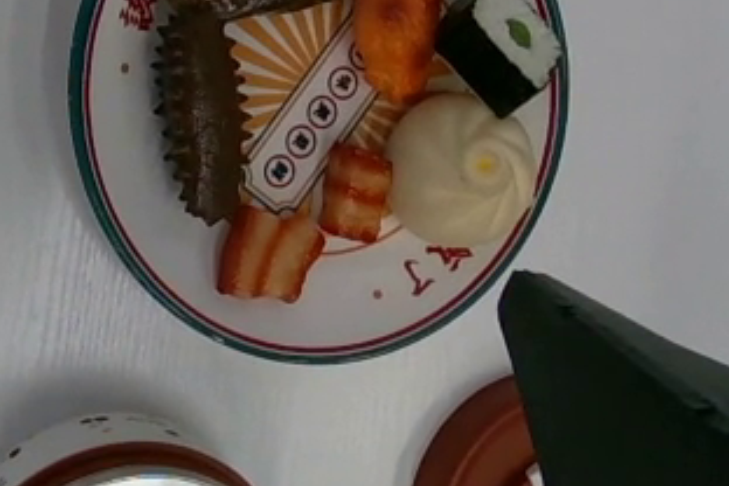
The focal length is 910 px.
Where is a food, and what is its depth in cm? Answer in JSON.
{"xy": [463, 157], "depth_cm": 32.8}
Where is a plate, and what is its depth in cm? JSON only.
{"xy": [375, 297], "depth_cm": 35.6}
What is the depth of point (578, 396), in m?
0.12
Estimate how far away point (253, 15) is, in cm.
33.0
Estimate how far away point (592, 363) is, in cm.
11.3
